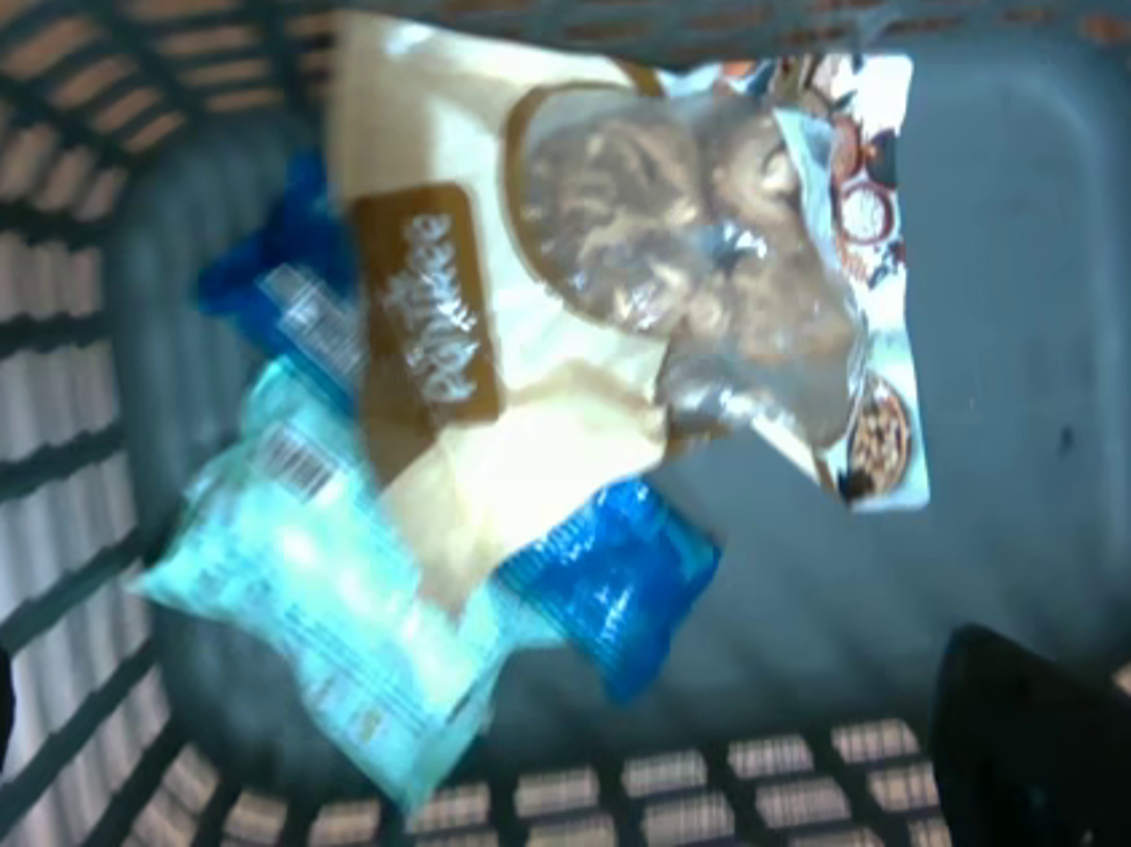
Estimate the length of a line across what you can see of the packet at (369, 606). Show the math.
True size ≈ 12.2 cm
Opposite edges: (204, 467), (489, 707)
Size in the image = √((489 − 204)² + (707 − 467)²) = 373 px
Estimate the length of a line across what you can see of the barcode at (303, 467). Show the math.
True size ≈ 2.5 cm
Opposite edges: (263, 439), (326, 484)
Size in the image = √((326 − 263)² + (484 − 439)²) = 77 px
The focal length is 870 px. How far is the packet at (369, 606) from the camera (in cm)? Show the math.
Distance = focal length × true size ÷ size in the image = 870 × 12.2 ÷ 373 = 28.5 cm
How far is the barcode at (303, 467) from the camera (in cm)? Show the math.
Distance = focal length × true size ÷ size in the image = 870 × 2.5 ÷ 77 = 28.2 cm
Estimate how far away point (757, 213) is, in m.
0.255
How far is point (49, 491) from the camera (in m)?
0.231
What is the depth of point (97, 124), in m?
0.234
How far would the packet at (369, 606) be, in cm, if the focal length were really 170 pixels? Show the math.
Distance = focal length × true size ÷ size in the image = 170 × 12.2 ÷ 373 = 5.6 cm
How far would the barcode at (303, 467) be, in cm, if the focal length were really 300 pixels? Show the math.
Distance = focal length × true size ÷ size in the image = 300 × 2.5 ÷ 77 = 9.7 cm
